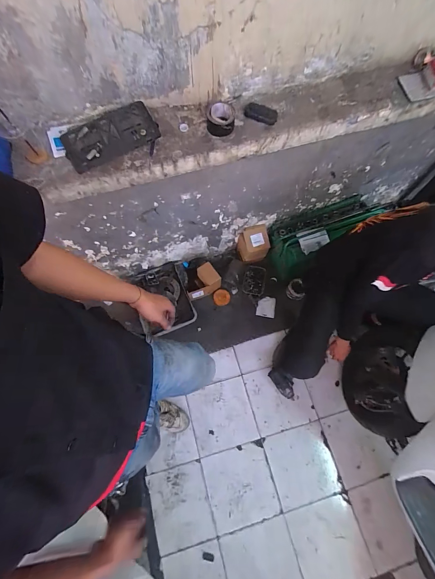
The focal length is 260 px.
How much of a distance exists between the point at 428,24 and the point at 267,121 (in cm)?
60.1

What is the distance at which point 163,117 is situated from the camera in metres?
0.881

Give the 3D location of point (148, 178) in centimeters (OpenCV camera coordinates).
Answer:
(-22.6, -36.4, 85.9)

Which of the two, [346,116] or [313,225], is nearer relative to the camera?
[346,116]

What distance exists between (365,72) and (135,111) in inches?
32.46

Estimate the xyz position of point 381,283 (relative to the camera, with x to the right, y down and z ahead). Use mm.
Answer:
(514, -18, 822)

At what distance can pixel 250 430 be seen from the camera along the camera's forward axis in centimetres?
126.3

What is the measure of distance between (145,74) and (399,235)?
3.511 feet

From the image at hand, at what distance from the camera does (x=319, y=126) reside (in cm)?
89.8

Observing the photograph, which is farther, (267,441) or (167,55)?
(267,441)

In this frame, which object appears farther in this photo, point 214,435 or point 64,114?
point 214,435

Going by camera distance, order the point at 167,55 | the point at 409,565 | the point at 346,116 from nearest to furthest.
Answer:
the point at 167,55
the point at 346,116
the point at 409,565

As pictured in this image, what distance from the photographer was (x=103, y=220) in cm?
104.9

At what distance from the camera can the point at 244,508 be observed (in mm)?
1146

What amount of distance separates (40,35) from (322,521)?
76.12 inches

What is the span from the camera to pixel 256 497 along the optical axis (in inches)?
45.81

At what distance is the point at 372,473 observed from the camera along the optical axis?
1.182 m

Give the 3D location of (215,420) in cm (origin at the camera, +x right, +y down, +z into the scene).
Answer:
(-1.0, 63.8, 127.3)

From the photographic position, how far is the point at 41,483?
23.7 centimetres

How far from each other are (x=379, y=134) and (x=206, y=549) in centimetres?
185.0

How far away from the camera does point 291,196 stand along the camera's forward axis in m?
1.275

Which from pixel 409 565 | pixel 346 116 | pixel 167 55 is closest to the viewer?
pixel 167 55

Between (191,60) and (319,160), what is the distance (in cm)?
61.2
